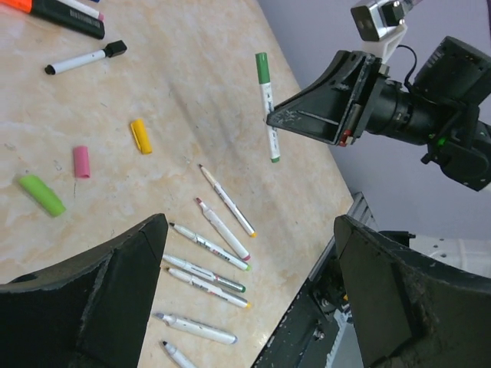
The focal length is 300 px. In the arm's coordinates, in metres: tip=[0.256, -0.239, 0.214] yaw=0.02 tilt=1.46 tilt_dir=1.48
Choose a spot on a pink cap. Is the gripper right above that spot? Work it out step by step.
Pink cap: at (80, 152)
Spot straight below the gripper: (101, 285)
Offset right in the picture ≈ -0.056 m
Offset up in the picture ≈ 0.114 m
Picture right, in the arm's axes = (cos(yaw), sin(yaw)) = (cos(0.02), sin(0.02)) = (1.000, 0.020)
Picture up, in the arm's axes = (-sin(yaw), cos(yaw)) = (-0.020, 1.000)
Move = offset right × picture right + offset up × picture up = -0.056 × (1.000, 0.020) + 0.114 × (-0.020, 1.000) = (-0.058, 0.113) m
New position = tip + move = (0.256, -0.239) + (-0.058, 0.113) = (0.198, -0.126) m
Distance to move = √((-0.058)² + 0.113²) = 0.127 m
Lined up (within 0.02 m)? 0.127 ≥ 0.02, so no
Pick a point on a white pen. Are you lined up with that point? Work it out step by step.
White pen: at (210, 215)
Spot straight below the gripper: (101, 285)
Offset right in the picture ≈ 0.111 m
Offset up in the picture ≈ 0.106 m
Picture right, in the arm's axes = (cos(yaw), sin(yaw)) = (cos(0.02), sin(0.02)) = (1.000, 0.020)
Picture up, in the arm's axes = (-sin(yaw), cos(yaw)) = (-0.020, 1.000)
Move = offset right × picture right + offset up × picture up = 0.111 × (1.000, 0.020) + 0.106 × (-0.020, 1.000) = (0.109, 0.108) m
New position = tip + move = (0.256, -0.239) + (0.109, 0.108) = (0.365, -0.131) m
Distance to move = √(0.109² + 0.108²) = 0.153 m
Lined up (within 0.02 m)? 0.153 ≥ 0.02, so no
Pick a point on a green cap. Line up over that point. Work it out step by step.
Green cap: at (31, 183)
Spot straight below the gripper: (101, 285)
Offset right in the picture ≈ -0.082 m
Offset up in the picture ≈ 0.068 m
Picture right, in the arm's axes = (cos(yaw), sin(yaw)) = (cos(0.02), sin(0.02)) = (1.000, 0.020)
Picture up, in the arm's axes = (-sin(yaw), cos(yaw)) = (-0.020, 1.000)
Move = offset right × picture right + offset up × picture up = -0.082 × (1.000, 0.020) + 0.068 × (-0.020, 1.000) = (-0.083, 0.066) m
New position = tip + move = (0.256, -0.239) + (-0.083, 0.066) = (0.173, -0.173) m
Distance to move = √((-0.083)² + 0.066²) = 0.106 m
Already lined up (within 0.02 m)? 0.106 ≥ 0.02, so no
